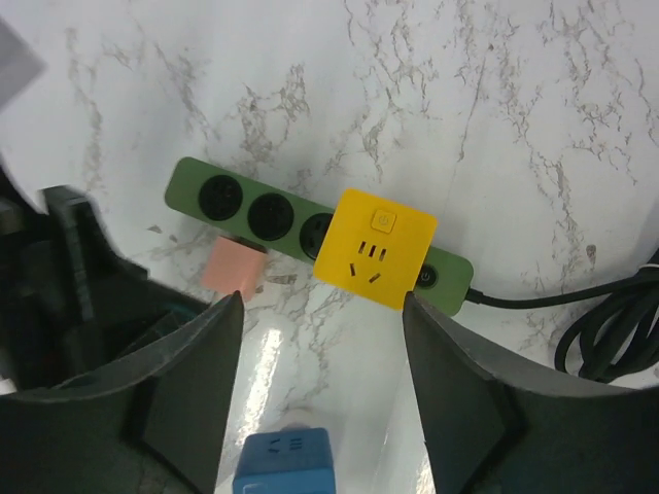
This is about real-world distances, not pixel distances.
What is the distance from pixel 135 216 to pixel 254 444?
0.738 feet

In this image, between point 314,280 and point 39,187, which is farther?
point 39,187

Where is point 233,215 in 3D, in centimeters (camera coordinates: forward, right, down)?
(31.8, -7.5, -2.5)

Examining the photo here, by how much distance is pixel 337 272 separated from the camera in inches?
9.36

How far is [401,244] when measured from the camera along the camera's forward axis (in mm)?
233

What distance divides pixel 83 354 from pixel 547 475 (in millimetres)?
167

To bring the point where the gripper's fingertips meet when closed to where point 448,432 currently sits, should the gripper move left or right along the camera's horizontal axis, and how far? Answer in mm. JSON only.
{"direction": "right", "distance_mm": 31}

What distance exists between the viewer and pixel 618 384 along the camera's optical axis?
288 millimetres

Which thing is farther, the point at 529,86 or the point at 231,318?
the point at 529,86

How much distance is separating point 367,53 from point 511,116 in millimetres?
131

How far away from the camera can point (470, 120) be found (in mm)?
323

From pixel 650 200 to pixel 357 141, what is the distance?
0.738 ft

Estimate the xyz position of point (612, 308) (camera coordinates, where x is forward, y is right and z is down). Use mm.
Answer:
(278, 199, 42)

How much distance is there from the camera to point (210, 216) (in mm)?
320

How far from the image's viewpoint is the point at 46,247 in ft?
0.514

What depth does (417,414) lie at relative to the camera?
30.9cm

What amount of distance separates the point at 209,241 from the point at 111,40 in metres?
0.225

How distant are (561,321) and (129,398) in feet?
1.027

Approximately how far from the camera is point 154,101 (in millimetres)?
372

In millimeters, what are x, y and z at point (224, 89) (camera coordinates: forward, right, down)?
(361, -92, -143)

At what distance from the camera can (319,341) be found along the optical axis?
327mm

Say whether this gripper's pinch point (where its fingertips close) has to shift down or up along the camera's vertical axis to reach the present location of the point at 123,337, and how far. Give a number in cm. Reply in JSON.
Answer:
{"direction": "down", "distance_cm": 2.0}

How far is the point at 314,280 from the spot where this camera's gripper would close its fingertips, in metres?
0.183

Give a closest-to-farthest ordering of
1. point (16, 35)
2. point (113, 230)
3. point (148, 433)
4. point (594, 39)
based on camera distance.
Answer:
1. point (148, 433)
2. point (594, 39)
3. point (113, 230)
4. point (16, 35)

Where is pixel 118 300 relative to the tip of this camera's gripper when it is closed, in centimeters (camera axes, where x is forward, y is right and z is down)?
(2.8, -9.0, 0.2)

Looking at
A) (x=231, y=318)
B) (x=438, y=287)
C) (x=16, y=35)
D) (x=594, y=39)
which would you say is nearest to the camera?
(x=231, y=318)

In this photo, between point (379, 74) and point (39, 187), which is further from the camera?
point (39, 187)
